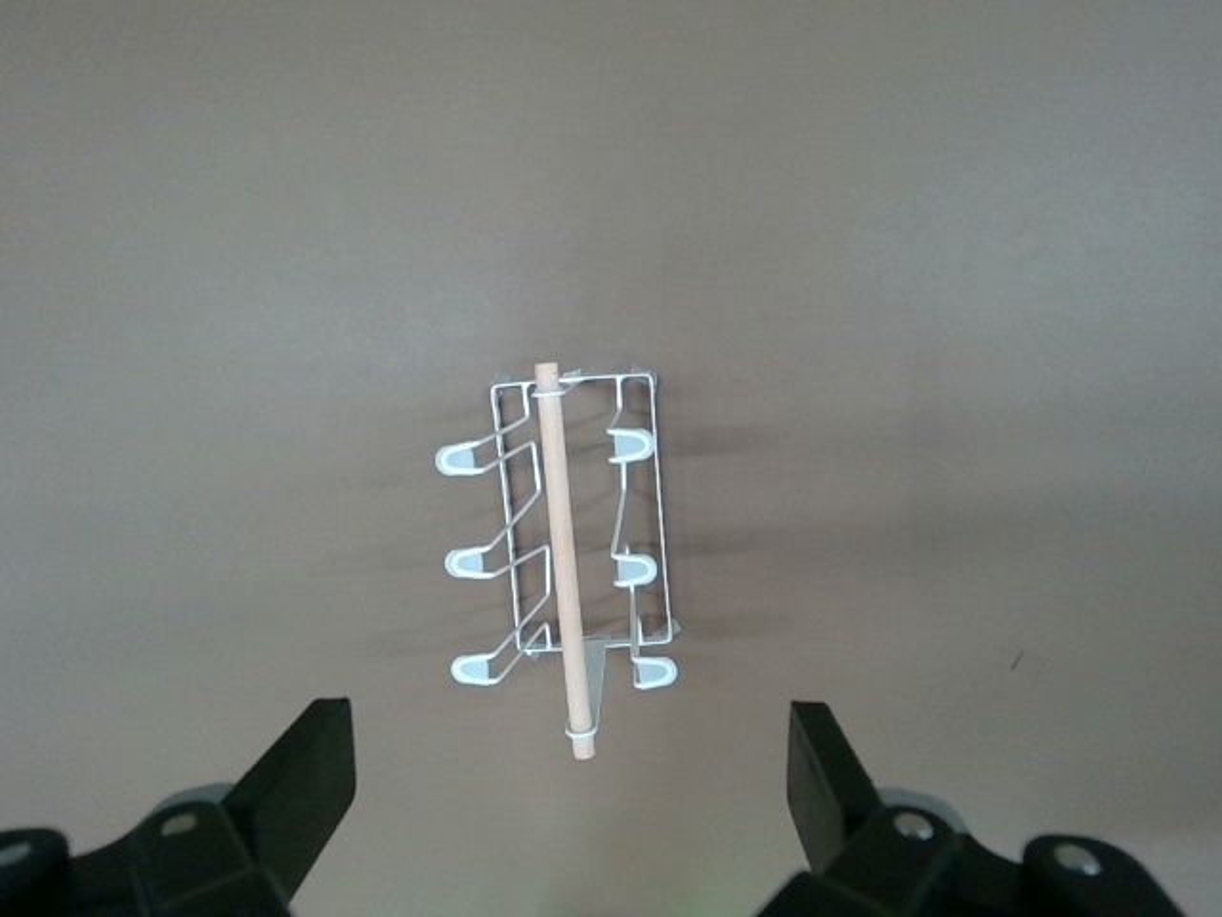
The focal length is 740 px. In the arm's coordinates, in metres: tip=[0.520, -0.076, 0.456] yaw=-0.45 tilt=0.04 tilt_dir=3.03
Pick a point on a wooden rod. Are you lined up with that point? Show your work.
Wooden rod: pixel (545, 371)
Going straight down, the gripper lands at: (625, 486)
Error right in the image ≈ -0.040 m
Error up in the image ≈ 0.090 m
Image right, in the arm's axes = (cos(yaw), sin(yaw)) = (cos(-0.45), sin(-0.45)) = (0.900, -0.435)
Image up, in the arm's axes = (-sin(yaw), cos(yaw)) = (0.435, 0.900)
Move = error right × image right + error up × image up = -0.040 × (0.900, -0.435) + 0.090 × (0.435, 0.900) = (0.003, 0.098) m
Target = tip + move = (0.520, -0.076) + (0.003, 0.098) = (0.523, 0.022) m
Distance to move = √(0.003² + 0.098²) = 0.098 m
Lined up (within 0.02 m)? 0.098 ≥ 0.02, so no
